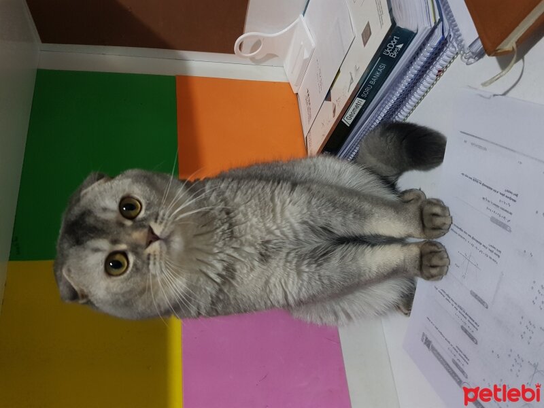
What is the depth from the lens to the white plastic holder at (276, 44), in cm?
59.1
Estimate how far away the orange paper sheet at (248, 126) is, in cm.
60.7
